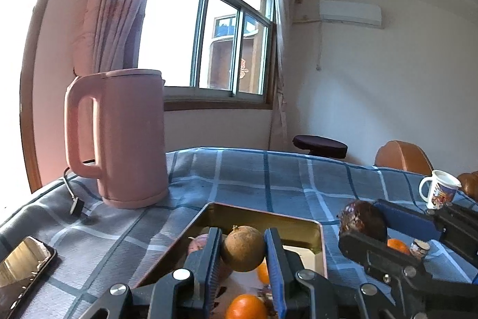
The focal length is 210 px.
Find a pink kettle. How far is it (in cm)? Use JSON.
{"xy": [128, 169], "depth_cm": 30.5}
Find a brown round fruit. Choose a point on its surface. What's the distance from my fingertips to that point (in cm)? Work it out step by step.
Where the fingertips would meet: pixel (240, 234), depth ≈ 13.1 cm
Brown round fruit: pixel (243, 248), depth ≈ 10.2 cm
Ahead = object depth - fingertip depth = 10.2 - 13.1 = -2.9 cm
Right of the fingertips ≈ 0.2 cm
Down from the fingertips ≈ 0.0 cm
Total distance = sqrt(ahead^2 + right^2 + down^2) = sqrt((-2.9)^2 + 0.2^2 + 0.0^2) = 2.9 cm
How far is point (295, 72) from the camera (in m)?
2.430
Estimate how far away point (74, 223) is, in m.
0.244
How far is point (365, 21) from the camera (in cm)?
161.3
